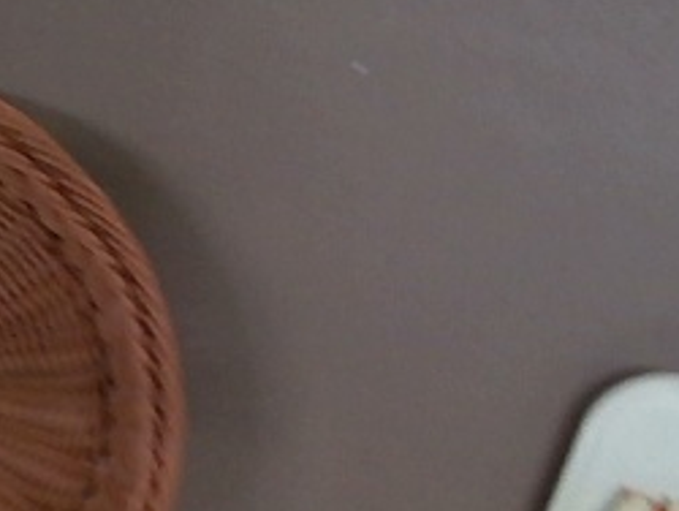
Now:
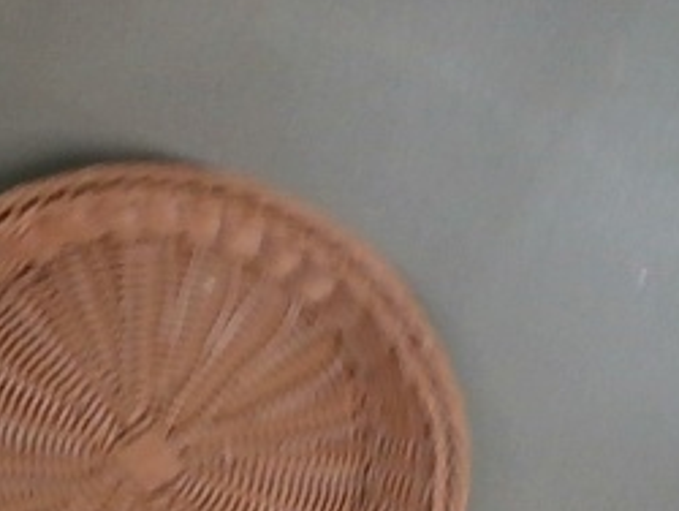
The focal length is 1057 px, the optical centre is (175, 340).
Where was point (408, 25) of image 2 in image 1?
out of view
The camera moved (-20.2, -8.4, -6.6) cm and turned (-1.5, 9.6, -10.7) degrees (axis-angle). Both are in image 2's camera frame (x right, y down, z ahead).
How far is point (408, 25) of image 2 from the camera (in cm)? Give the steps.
In image 1: out of view, so can't triangulate
Estimated depth ≈ 47.7 cm
